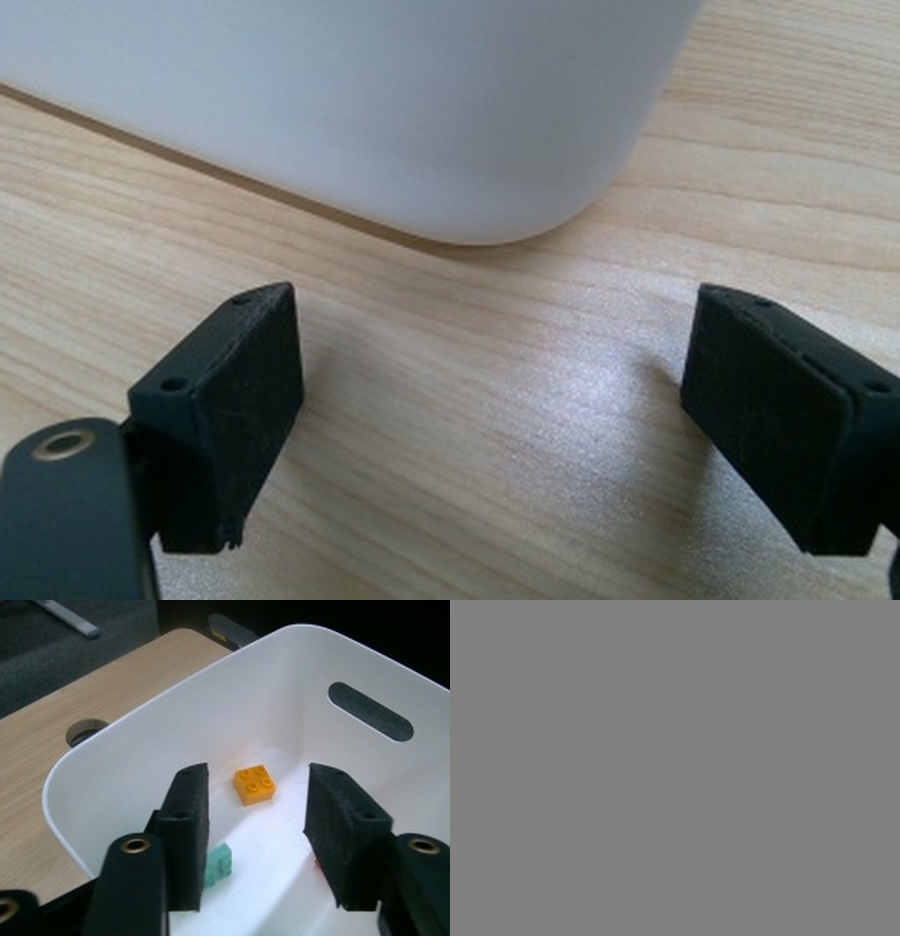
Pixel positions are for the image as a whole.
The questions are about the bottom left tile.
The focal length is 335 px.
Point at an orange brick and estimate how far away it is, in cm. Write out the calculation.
Pixel: (254, 783)
Edges: (236, 790), (273, 779)
Apparent span = sqrt((273 - 236)^2 + (790 - 779)^2) = 39 px
Physical span: about 3.8 cm
Distance from the camera = focal length * physical span / apparent span = 335 * 3.8 / 39 = 32.6 cm
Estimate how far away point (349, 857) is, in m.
0.07
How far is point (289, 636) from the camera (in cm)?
27.7
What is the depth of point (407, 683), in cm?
26.1
